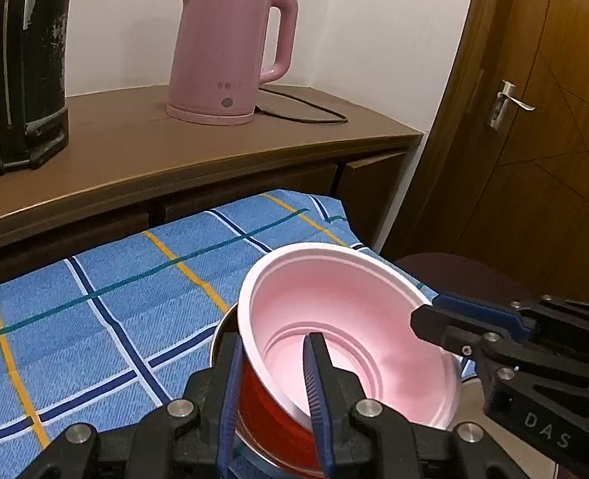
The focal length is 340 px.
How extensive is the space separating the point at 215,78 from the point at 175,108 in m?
0.08

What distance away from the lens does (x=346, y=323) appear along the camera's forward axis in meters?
0.19

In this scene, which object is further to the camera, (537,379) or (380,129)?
(380,129)

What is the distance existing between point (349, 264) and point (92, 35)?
0.63 m

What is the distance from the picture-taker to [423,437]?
7.2 centimetres

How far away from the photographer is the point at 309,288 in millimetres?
187

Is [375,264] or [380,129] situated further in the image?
[380,129]

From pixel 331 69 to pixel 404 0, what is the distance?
315mm

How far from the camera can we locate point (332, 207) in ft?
1.52

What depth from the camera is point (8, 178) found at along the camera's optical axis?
0.797 feet

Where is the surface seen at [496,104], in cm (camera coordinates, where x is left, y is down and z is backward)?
(-59.1, -39.7, -80.7)

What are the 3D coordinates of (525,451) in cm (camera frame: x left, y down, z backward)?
(-13.6, 11.8, -13.3)

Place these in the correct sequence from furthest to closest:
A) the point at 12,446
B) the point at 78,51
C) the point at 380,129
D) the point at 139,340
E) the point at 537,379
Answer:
the point at 380,129, the point at 78,51, the point at 139,340, the point at 12,446, the point at 537,379

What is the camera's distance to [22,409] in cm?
13.3

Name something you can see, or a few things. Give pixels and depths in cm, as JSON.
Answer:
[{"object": "blue checked table", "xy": [46, 345], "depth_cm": 17.3}, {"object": "steel bowl", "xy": [283, 469], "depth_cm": 11.6}]

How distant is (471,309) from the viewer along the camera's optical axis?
0.16 m

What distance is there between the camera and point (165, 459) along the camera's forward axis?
57mm

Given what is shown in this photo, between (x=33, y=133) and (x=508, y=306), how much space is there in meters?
0.41
